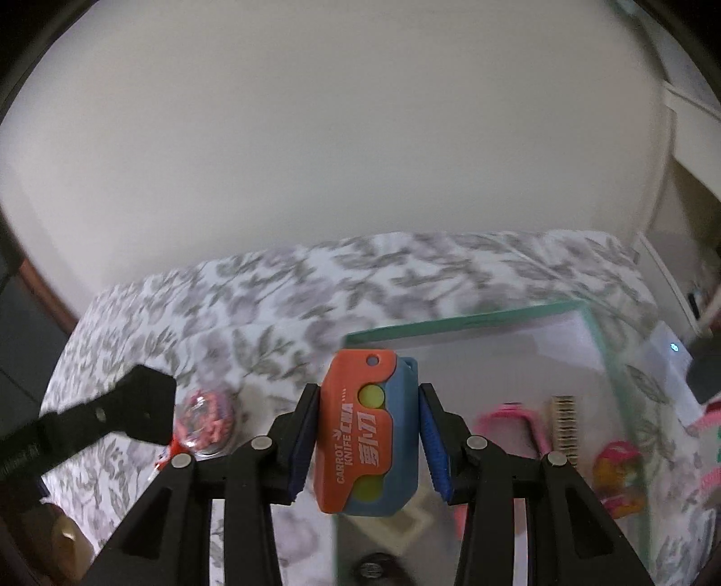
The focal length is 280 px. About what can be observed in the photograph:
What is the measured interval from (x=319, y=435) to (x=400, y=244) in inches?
11.05

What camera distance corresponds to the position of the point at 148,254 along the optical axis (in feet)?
1.450

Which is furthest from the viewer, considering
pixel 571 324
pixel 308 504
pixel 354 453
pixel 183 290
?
pixel 183 290

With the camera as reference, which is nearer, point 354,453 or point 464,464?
point 464,464

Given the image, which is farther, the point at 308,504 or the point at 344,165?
the point at 344,165

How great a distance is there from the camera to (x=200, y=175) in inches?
12.57

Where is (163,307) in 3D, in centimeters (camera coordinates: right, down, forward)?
(-34.3, -1.8, 38.1)

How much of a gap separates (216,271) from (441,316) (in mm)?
351

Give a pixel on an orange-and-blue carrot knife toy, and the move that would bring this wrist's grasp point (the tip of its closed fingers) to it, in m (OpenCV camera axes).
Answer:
(367, 426), offset (0.000, 0.004, -0.032)

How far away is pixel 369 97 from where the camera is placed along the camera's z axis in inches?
9.28

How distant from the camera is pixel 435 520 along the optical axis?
14.9cm

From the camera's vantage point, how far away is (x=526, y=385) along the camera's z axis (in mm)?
195

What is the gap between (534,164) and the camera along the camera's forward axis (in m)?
0.258

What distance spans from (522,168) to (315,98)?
0.856 ft

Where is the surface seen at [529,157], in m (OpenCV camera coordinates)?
(0.200, -0.196, 0.254)

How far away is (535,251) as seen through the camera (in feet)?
0.944

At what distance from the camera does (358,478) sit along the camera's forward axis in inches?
3.49

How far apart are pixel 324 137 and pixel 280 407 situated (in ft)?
0.985
